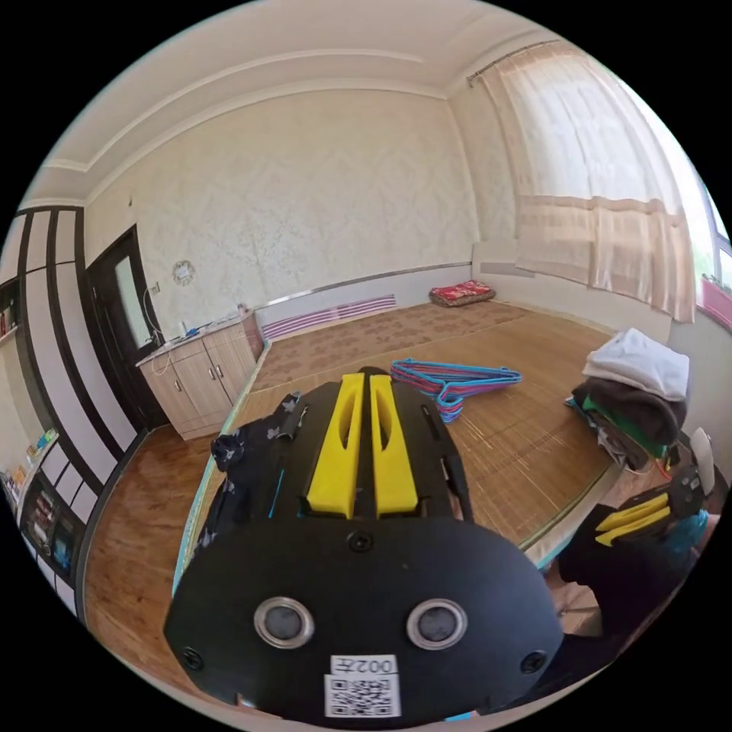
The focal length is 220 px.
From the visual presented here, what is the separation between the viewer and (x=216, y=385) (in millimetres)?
1427

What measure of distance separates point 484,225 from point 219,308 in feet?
8.718

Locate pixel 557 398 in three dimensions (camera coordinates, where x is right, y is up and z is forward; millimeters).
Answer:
(598, -88, 530)

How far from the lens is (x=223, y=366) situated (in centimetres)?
139.2

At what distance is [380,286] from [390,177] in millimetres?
1039

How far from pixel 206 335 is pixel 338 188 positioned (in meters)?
1.568

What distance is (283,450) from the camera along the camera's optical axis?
76mm

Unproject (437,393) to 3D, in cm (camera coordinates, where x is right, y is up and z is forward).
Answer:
(20.4, -7.0, 62.9)

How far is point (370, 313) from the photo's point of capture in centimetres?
187.5

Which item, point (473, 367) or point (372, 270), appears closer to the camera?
point (473, 367)

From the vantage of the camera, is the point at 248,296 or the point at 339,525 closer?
the point at 339,525

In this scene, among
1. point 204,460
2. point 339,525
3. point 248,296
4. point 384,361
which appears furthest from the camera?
point 248,296

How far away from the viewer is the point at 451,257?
6.215 feet

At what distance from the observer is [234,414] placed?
0.823m

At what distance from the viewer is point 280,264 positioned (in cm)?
157.9

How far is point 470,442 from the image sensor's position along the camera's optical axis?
19.13 inches

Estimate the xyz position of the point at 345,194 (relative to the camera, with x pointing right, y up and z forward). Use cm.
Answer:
(-20.1, 147.6, 145.0)

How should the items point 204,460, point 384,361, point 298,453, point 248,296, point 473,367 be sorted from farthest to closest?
point 248,296
point 204,460
point 384,361
point 473,367
point 298,453

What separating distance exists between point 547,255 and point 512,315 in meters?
0.601

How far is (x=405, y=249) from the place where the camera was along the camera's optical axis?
1772 mm

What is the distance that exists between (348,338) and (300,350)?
1.103ft

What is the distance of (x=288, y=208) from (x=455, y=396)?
6.062ft

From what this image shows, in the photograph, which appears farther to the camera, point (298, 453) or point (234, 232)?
point (234, 232)
